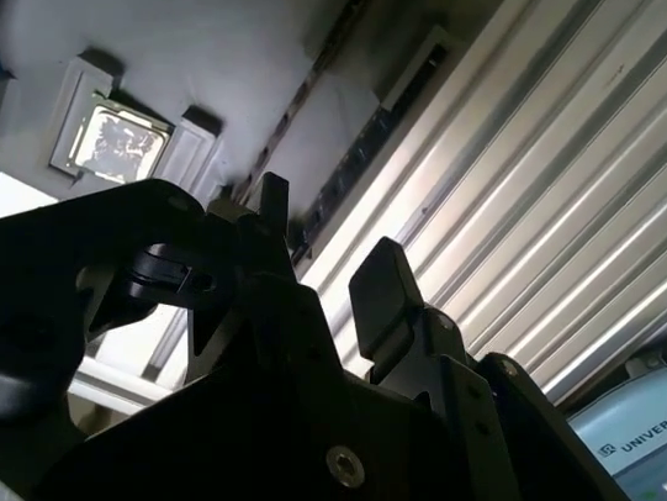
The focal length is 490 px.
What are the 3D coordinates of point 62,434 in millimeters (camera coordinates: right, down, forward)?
(-36, 24, 63)

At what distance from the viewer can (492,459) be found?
7.7 cm

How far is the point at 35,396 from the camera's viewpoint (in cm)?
6.0

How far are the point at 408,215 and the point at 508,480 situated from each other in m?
0.18

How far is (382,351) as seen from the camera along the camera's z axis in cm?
12.5

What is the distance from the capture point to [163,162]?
21.3 centimetres

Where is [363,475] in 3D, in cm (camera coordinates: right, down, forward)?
(0.4, 2.9, 6.3)

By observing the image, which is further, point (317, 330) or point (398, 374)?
point (398, 374)

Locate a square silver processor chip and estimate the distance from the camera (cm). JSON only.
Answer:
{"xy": [121, 140], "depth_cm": 20.7}

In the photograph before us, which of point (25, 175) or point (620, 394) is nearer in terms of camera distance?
point (25, 175)

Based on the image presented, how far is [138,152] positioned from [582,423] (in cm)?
28.4

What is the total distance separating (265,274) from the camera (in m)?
0.10

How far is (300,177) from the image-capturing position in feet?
0.74

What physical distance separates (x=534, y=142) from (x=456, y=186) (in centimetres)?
4.0

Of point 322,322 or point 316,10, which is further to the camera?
point 316,10

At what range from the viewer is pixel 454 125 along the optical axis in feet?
0.74

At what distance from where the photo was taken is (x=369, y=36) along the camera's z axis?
0.20 m

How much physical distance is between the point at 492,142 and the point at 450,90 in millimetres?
33
